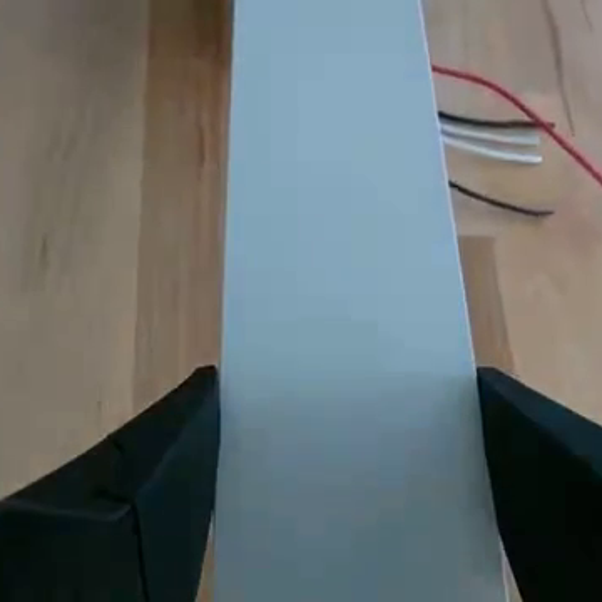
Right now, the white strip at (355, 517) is 2.7 cm from the gripper tips.
